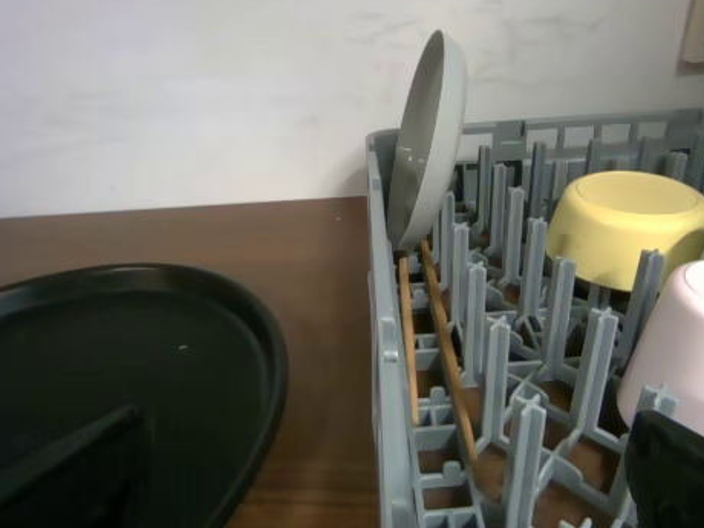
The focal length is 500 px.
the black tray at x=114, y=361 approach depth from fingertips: 234 millimetres
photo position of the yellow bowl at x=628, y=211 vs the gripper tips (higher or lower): Higher
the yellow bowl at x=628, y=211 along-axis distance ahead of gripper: 240 millimetres
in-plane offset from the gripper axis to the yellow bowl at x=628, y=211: Right: 159 millimetres, then down: 42 millimetres
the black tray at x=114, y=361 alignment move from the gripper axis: Left: 210 millimetres, then down: 162 millimetres
